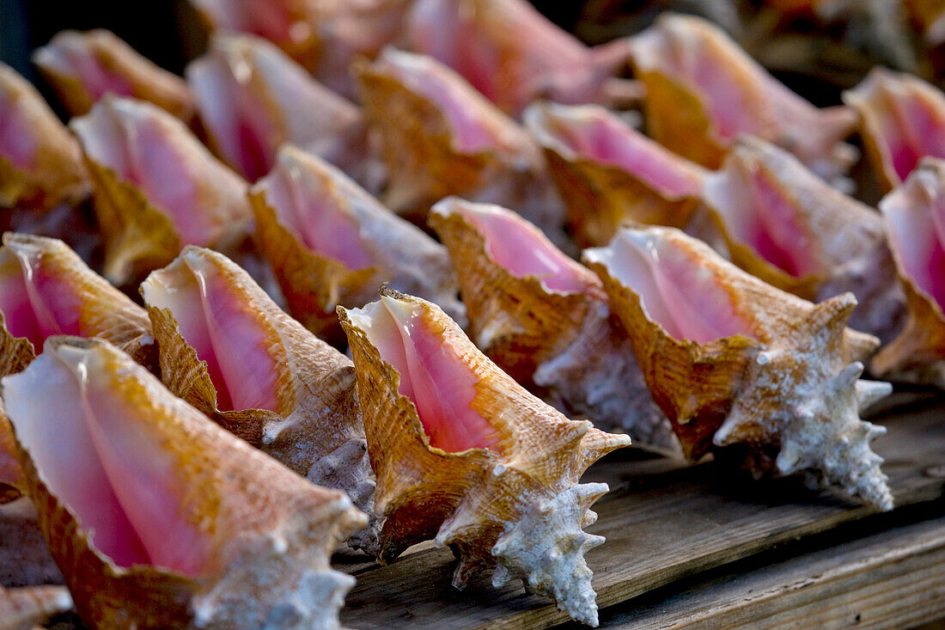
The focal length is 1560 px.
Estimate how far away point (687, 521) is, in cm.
90.0
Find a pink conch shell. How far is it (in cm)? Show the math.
Pixel: (472, 454)
Opposite edges: (356, 309), (596, 621)
Size in pixels = sqrt((596 - 356)^2 + (621 - 309)^2) = 394 px
Physical size ≈ 19.5 cm
Depth = focal length * physical size / size in pixels = 1560 * 19.5 / 394 = 77.2 cm
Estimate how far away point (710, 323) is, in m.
0.927
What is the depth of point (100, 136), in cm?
111.2
